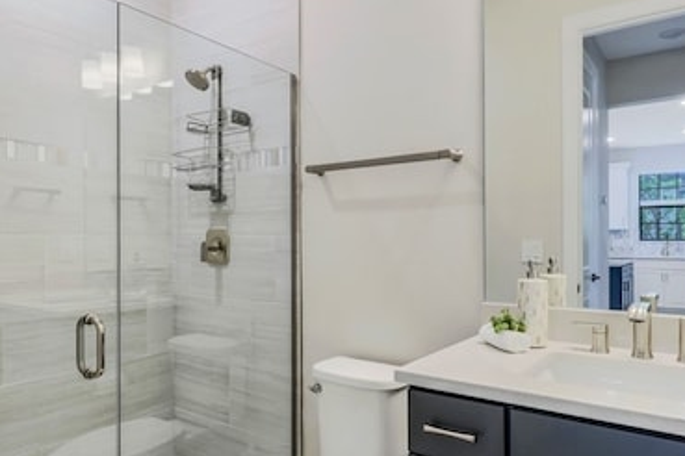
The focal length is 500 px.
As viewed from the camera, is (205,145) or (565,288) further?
(205,145)

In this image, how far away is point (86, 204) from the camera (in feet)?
6.76

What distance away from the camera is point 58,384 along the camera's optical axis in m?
1.97

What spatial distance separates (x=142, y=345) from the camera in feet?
6.97

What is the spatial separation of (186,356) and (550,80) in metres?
1.82

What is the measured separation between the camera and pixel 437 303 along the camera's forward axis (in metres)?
1.71

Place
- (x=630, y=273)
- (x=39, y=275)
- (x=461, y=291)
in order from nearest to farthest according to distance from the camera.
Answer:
(x=630, y=273) → (x=461, y=291) → (x=39, y=275)

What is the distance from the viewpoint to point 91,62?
2.09 meters

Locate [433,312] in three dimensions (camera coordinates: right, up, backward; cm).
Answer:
(33, -30, -172)

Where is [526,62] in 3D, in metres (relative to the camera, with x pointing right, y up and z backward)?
(0.59, 0.52, -1.54)

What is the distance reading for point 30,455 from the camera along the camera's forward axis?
1.90 m

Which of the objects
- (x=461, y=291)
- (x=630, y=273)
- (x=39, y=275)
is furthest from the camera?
(x=39, y=275)

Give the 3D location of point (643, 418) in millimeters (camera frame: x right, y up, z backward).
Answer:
(554, -351, -855)

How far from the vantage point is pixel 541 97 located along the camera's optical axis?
1519 millimetres

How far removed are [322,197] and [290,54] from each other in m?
0.64

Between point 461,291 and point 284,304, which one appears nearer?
point 461,291

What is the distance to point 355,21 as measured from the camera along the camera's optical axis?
195 centimetres

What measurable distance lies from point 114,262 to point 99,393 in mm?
521

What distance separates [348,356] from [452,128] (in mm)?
941

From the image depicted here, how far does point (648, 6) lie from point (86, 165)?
2.04 meters

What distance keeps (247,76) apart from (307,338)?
114 centimetres

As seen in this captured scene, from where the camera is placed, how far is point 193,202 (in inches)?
87.0

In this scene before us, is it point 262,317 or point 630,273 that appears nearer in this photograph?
point 630,273
